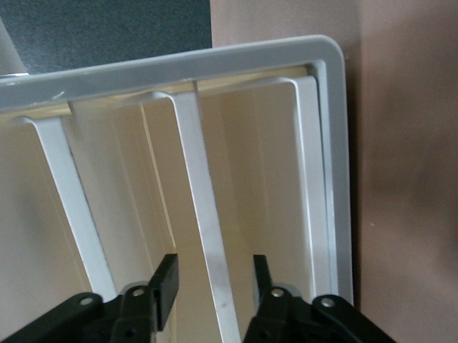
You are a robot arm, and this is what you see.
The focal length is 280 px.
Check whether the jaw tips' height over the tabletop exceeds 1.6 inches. Yes
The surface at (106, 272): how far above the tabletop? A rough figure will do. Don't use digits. Six inches
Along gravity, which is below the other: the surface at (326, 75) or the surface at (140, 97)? The surface at (326, 75)
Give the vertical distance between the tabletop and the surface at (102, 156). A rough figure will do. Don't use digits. Six inches
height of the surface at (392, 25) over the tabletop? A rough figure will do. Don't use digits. Zero inches
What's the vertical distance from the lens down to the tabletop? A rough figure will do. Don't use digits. Four inches
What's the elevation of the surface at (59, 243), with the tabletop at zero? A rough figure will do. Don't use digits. Eight inches
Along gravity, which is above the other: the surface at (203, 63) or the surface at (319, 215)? The surface at (203, 63)
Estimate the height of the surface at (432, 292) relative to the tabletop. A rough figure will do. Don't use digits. Zero inches
